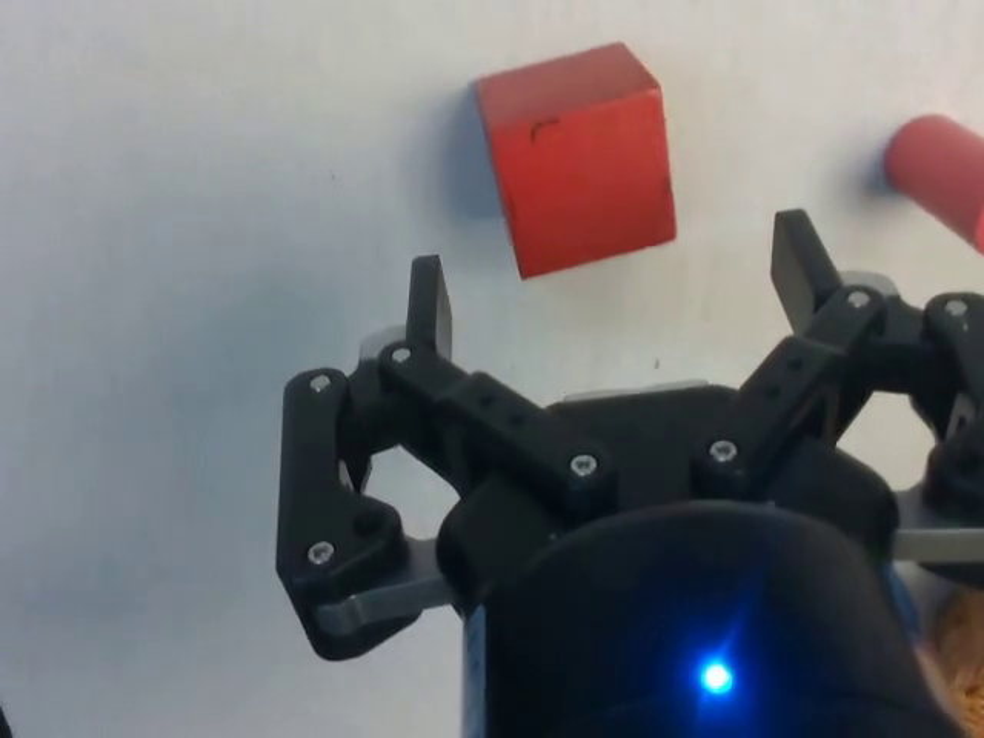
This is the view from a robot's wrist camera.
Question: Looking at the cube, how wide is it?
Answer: about 49 millimetres

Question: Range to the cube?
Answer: about 265 millimetres

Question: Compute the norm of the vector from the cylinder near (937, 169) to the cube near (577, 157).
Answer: about 127 millimetres

